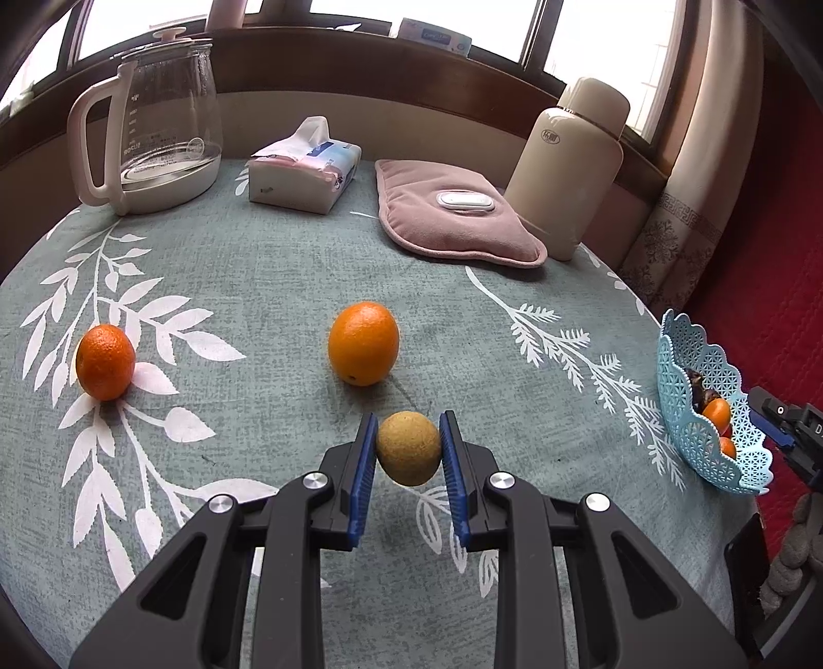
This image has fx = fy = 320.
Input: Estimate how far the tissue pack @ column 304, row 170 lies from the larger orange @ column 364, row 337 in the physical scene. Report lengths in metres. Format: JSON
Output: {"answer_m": 0.204}
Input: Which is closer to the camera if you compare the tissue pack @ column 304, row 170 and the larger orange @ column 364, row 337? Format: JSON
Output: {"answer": "larger orange"}
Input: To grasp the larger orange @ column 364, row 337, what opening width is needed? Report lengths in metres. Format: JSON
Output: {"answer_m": 0.035}
